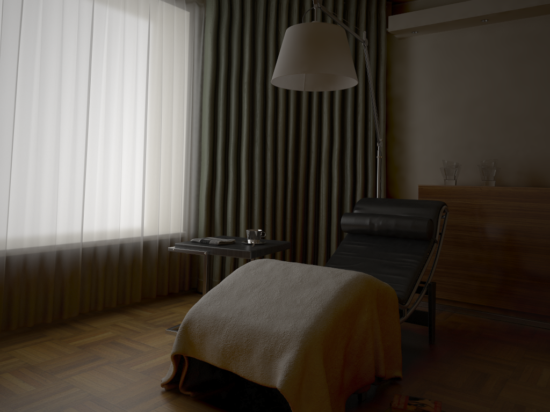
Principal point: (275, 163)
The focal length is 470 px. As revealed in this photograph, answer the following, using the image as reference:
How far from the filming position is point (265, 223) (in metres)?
3.76

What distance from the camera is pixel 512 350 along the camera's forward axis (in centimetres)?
261

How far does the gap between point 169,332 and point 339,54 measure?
181 cm

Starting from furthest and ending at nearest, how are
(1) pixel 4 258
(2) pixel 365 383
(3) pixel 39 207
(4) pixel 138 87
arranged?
(4) pixel 138 87 → (3) pixel 39 207 → (1) pixel 4 258 → (2) pixel 365 383

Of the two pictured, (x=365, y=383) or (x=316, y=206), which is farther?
(x=316, y=206)

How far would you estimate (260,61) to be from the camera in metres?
3.78

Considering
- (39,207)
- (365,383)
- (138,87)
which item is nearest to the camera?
(365,383)

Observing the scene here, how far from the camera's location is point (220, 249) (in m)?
2.63

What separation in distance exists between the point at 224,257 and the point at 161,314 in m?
0.76

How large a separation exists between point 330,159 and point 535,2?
6.11 feet

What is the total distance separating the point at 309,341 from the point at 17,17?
7.60ft

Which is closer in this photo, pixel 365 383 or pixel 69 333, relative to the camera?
pixel 365 383

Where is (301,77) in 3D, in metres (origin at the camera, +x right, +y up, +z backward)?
(0.15, 0.48, -2.66)

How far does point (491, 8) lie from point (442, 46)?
0.51m

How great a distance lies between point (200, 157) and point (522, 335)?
2.53 metres

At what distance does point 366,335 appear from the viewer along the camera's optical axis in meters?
1.94

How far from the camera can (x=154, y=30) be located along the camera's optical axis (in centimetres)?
342

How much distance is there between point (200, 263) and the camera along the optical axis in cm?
371

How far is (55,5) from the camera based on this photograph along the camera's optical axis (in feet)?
9.31

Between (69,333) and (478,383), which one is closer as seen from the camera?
(478,383)

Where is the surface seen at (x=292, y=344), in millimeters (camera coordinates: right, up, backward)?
(63, -631, -1650)

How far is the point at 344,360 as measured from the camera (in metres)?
1.84

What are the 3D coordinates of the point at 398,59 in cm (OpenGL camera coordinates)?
(107, 90, -414)
